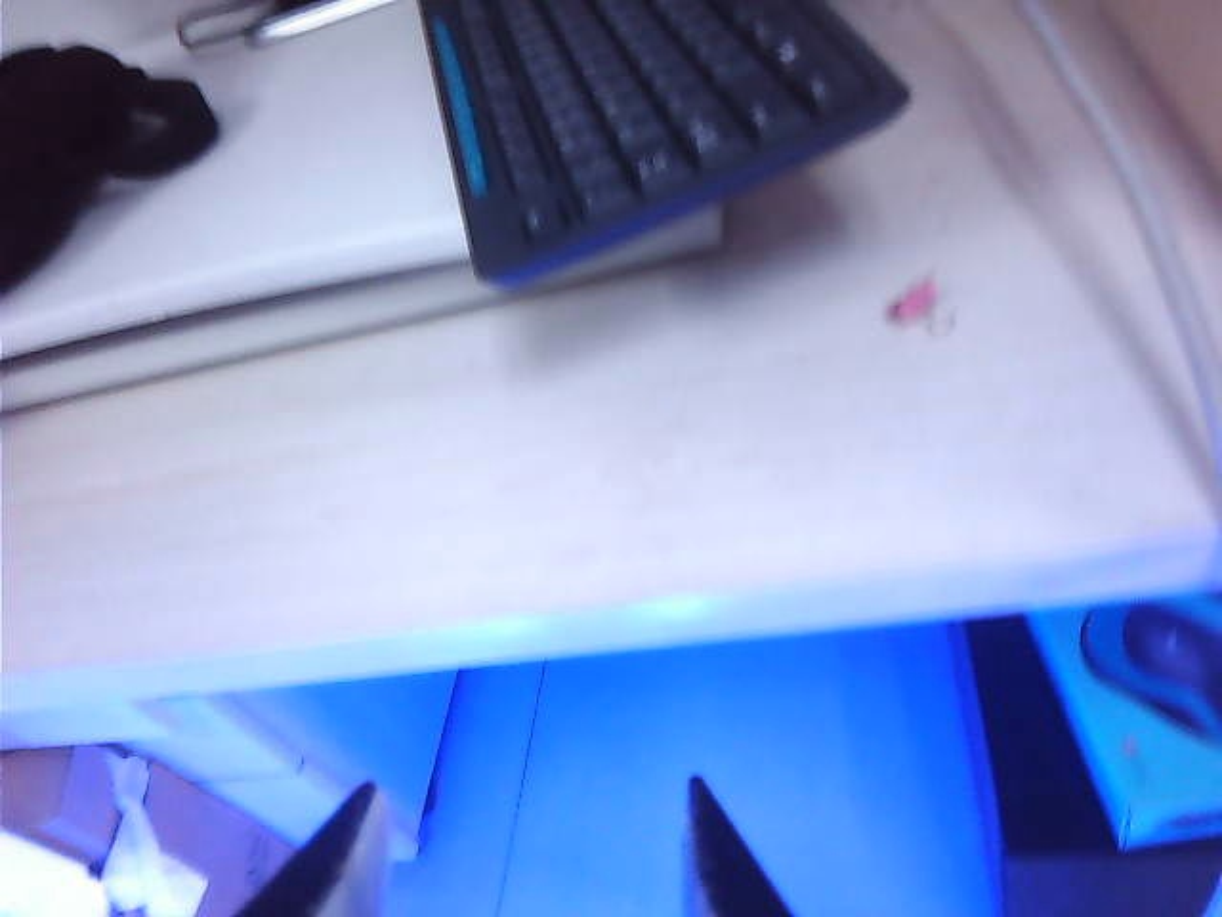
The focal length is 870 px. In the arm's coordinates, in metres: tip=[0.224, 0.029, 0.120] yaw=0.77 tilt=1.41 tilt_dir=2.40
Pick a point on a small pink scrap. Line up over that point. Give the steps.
Small pink scrap: pixel (915, 304)
Where the gripper would land: below the image
Gap right in the image: about 0.077 m
Gap up in the image: about 0.216 m
Image right, in the arm's axes = (cos(yaw), sin(yaw)) = (cos(0.77), sin(0.77)) = (0.718, 0.696)
Image up, in the arm's axes = (-sin(yaw), cos(yaw)) = (-0.696, 0.718)
Move = gap right * image right + gap up * image up = 0.077 * (0.718, 0.696) + 0.216 * (-0.696, 0.718) = (-0.095, 0.209) m
Target = tip + move = (0.224, 0.029) + (-0.095, 0.209) = (0.129, 0.238) m
Distance to move = sqrt((-0.095)^2 + 0.209^2) = 0.230 m
Lined up before moving (within 0.02 m)? 0.230 >= 0.02, so no
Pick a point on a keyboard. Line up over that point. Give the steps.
Keyboard: pixel (631, 106)
Where the gripper would land: below the image
Gap right in the image: about 0.000 m
Gap up in the image: about 0.256 m
Image right, in the arm's axes = (cos(yaw), sin(yaw)) = (cos(0.77), sin(0.77)) = (0.718, 0.696)
Image up, in the arm's axes = (-sin(yaw), cos(yaw)) = (-0.696, 0.718)
Move = gap right * image right + gap up * image up = 0.000 * (0.718, 0.696) + 0.256 * (-0.696, 0.718) = (-0.178, 0.184) m
Target = tip + move = (0.224, 0.029) + (-0.178, 0.184) = (0.046, 0.213) m
Distance to move = sqrt((-0.178)^2 + 0.184^2) = 0.256 m
Lined up before moving (within 0.02 m)? 0.256 >= 0.02, so no
